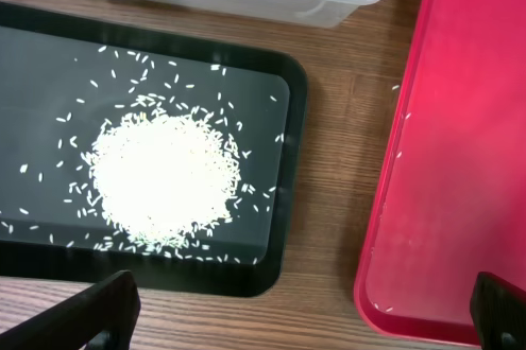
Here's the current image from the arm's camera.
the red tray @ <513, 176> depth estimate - 33cm.
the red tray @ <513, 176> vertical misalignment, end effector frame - Down by 8cm.
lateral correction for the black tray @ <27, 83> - Left by 21cm.
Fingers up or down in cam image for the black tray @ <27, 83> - Up.
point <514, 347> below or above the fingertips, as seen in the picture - Below.
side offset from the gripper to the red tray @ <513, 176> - Right by 20cm.
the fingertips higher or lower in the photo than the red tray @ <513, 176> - Lower.
